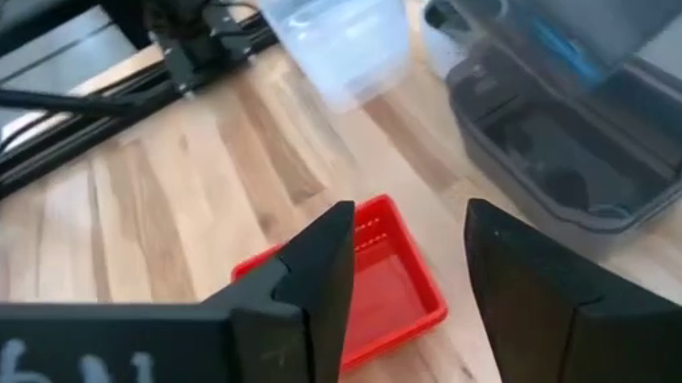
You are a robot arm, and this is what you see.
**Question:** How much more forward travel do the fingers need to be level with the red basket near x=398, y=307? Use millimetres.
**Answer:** approx. 218 mm

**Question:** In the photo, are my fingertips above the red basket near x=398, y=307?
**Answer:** yes

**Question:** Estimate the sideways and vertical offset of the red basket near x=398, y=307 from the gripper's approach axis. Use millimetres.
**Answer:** 16 mm right; 219 mm down

